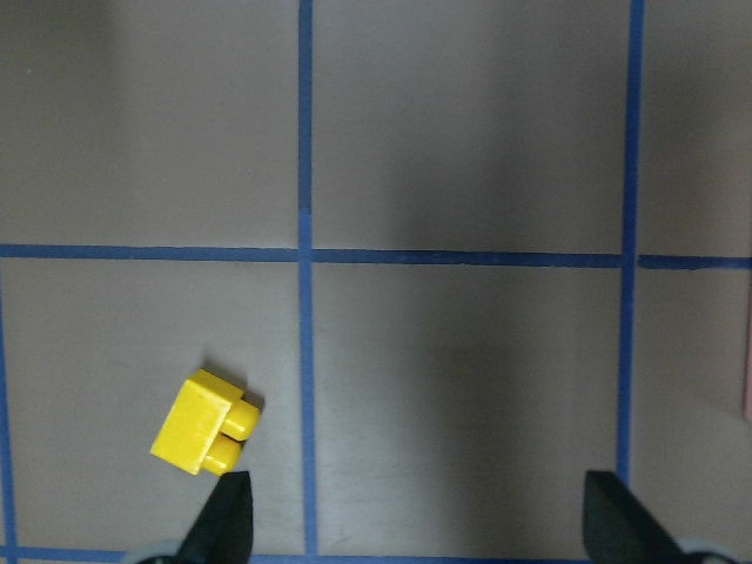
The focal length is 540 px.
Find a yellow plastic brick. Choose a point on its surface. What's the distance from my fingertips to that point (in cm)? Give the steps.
Where the fingertips would meet: pixel (421, 479), depth: about 16.0 cm
Yellow plastic brick: pixel (207, 423), depth: about 38.8 cm
Forward = object depth - fingertip depth = 38.8 - 16.0 = 22.8 cm
Right of the fingertips: about -13.5 cm
Down from the fingertips: about 4.2 cm
Distance = sqrt(forward^2 + right^2 + down^2) = sqrt(22.8^2 + (-13.5)^2 + 4.2^2) = 26.8 cm
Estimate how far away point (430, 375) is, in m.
0.413
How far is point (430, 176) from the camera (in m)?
0.402
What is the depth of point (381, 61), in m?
0.397
